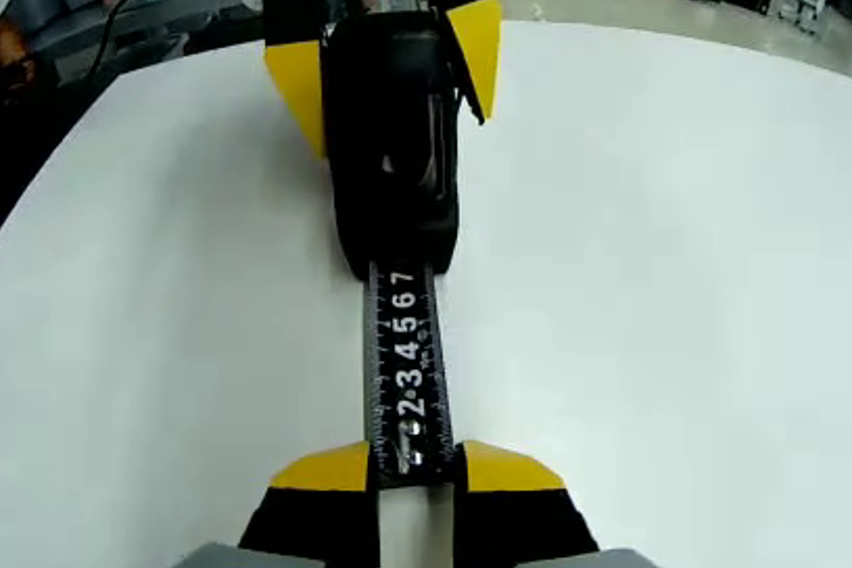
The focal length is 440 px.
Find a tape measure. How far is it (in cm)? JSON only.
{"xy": [410, 437], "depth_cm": 11.8}
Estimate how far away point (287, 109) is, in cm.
26.5
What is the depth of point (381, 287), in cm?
15.3
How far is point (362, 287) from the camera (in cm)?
17.0
